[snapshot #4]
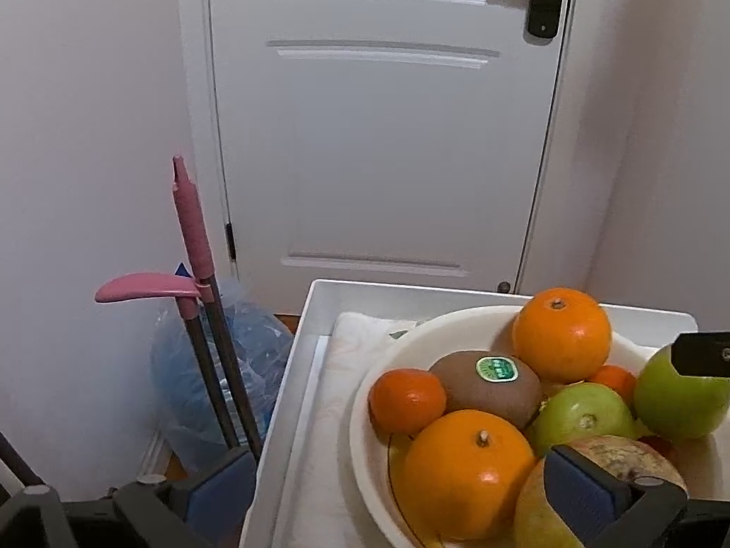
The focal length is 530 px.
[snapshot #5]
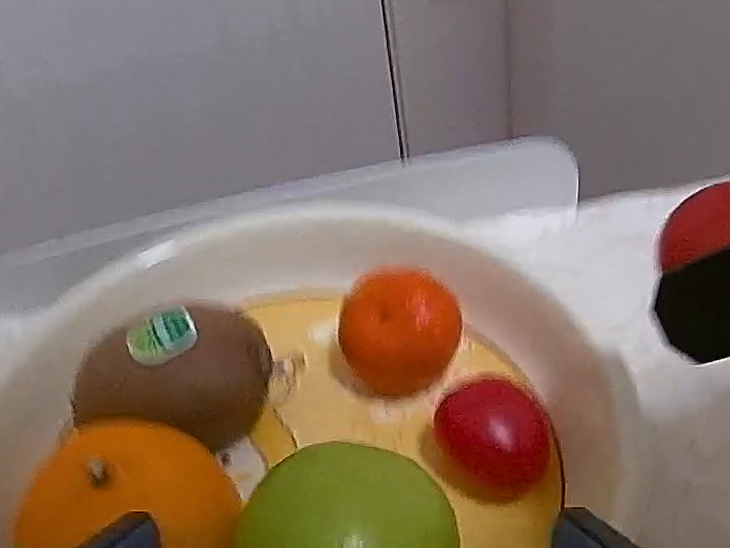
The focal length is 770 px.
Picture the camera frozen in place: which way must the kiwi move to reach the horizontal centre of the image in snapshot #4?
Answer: Left.
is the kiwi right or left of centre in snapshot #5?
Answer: Left.
